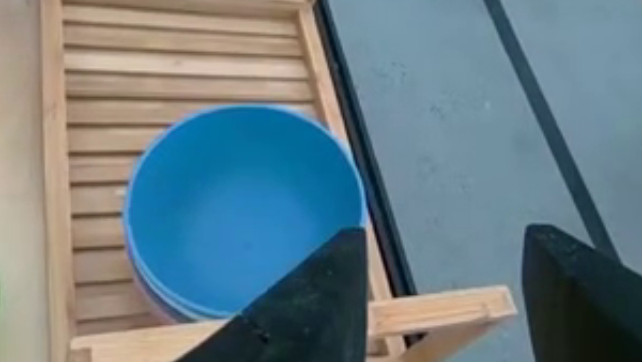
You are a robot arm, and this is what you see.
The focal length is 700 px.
Out of the point at (422, 78) and the point at (298, 151), which one is the farther away? point at (422, 78)
Estimate depth: the point at (514, 58). [meters] 2.2
In terms of depth, which comes first from the camera: the point at (170, 330) or the point at (165, 39)? point at (170, 330)
How much distance lies between the point at (170, 330) and the point at (422, 78), point to point in meters? 1.7
distance camera the point at (523, 69)
[meters] 2.1
Tell me the distance from the viewpoint to the point at (536, 131). [meters] 2.0
